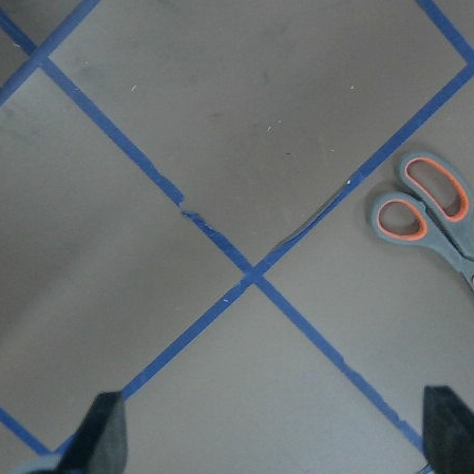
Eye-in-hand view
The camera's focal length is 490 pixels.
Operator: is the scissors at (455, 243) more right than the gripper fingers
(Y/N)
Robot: Y
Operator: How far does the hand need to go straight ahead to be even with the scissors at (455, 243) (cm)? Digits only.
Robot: 24.0
